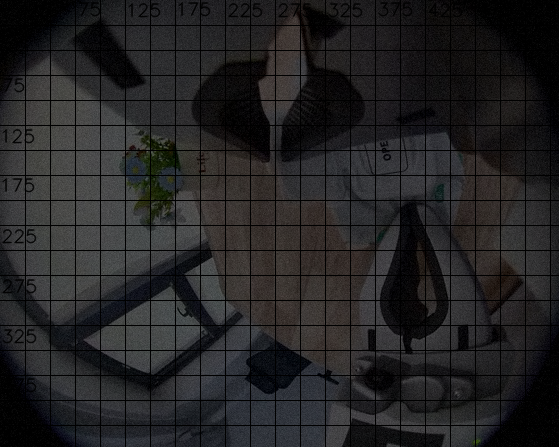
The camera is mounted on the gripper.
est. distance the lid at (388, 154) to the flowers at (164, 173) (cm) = 25.1
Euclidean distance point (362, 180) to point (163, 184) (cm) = 23.5
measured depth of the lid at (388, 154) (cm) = 6.7
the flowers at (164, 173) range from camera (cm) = 14.9
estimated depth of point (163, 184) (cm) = 15.1
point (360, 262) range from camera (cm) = 15.6
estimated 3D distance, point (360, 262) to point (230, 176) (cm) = 26.3
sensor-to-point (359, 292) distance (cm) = 17.0
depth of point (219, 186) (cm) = 27.6
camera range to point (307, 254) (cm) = 20.5
